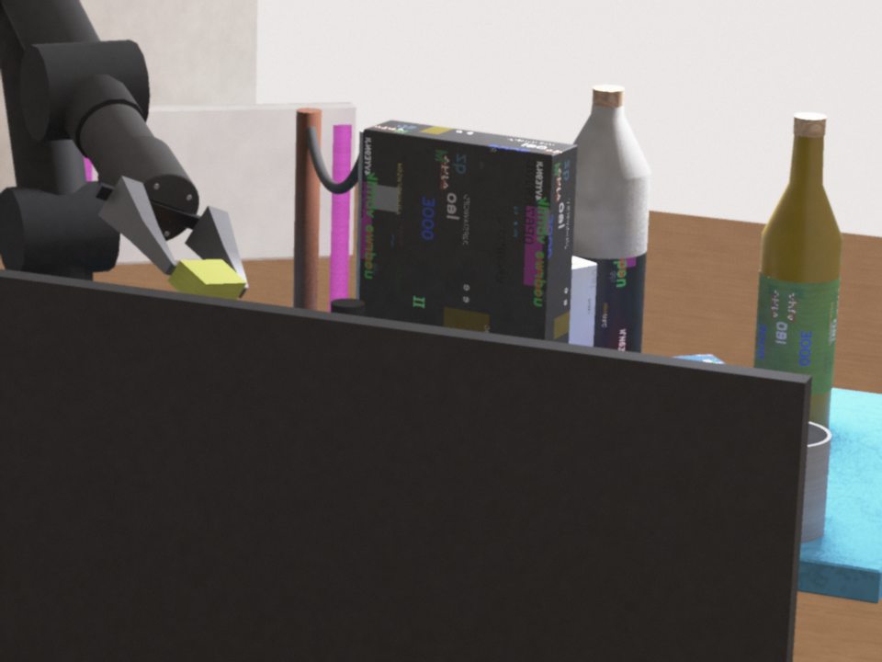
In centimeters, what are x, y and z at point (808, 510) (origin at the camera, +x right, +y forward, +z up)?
(31.0, 243.8, -15.2)

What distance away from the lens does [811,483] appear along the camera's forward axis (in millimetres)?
2432

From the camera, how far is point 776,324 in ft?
8.89

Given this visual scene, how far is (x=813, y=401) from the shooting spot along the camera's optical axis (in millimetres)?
2727

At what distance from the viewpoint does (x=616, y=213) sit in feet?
8.95

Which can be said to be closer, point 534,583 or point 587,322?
point 534,583

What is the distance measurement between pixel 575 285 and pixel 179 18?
5299 millimetres

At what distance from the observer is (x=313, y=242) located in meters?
2.97

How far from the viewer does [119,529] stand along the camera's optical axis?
2.20 meters

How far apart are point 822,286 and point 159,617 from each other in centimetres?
80.0

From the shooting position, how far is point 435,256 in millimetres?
2590

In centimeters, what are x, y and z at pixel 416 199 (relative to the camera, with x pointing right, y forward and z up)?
(-2.2, 258.6, 11.7)

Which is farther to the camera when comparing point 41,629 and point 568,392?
point 41,629

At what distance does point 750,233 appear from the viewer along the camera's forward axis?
7.12 meters

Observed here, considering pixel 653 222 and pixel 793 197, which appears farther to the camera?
pixel 653 222

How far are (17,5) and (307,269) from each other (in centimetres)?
50.0

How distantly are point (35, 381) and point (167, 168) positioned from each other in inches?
10.93
